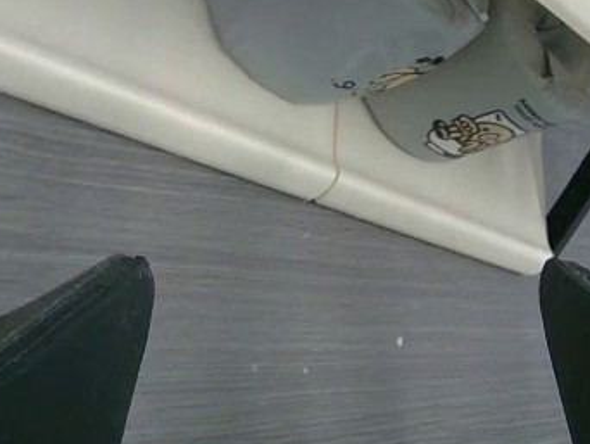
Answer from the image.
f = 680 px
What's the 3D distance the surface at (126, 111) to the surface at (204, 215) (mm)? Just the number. 71
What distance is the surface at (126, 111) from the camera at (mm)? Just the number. 320
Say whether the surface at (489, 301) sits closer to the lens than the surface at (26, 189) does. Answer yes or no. No.
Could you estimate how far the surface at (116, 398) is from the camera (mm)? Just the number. 134
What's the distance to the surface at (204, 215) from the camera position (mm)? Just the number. 363
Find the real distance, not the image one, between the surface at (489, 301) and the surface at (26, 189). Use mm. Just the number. 336
